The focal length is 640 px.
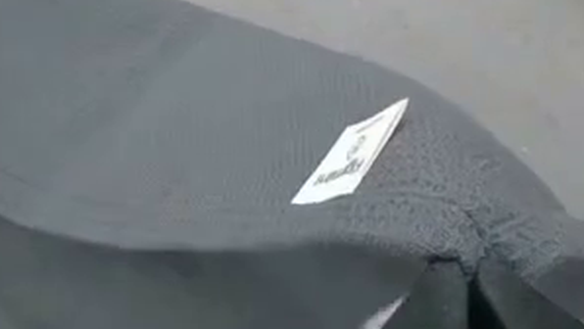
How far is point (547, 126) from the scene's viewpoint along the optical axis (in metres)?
1.175

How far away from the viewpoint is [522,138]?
46.54 inches

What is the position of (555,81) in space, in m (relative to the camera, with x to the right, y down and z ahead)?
(0.528, -0.168, 1.209)

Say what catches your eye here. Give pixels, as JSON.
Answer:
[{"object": "small white tag", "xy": [351, 155]}]

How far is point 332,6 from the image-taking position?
1440mm

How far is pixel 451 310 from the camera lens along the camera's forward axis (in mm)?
80

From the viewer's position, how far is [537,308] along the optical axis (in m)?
0.080

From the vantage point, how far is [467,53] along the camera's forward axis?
1.292 metres

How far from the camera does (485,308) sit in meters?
0.084

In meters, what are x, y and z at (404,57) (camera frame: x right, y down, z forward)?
(0.240, -0.225, 1.330)

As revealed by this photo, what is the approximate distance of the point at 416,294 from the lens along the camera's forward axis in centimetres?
8.7
